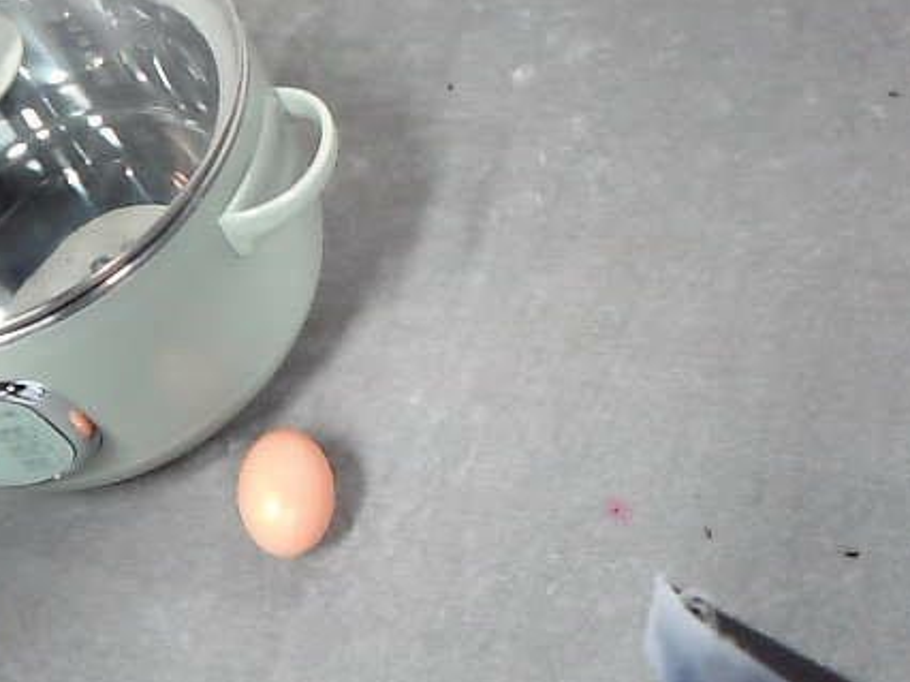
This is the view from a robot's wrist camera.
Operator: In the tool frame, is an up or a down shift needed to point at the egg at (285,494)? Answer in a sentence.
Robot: In the tool frame, the vertical direction toward the egg at (285,494) is down.
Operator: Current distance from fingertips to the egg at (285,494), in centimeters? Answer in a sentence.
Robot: The gap between the jaw tips and the egg at (285,494) is about 27.6 cm.
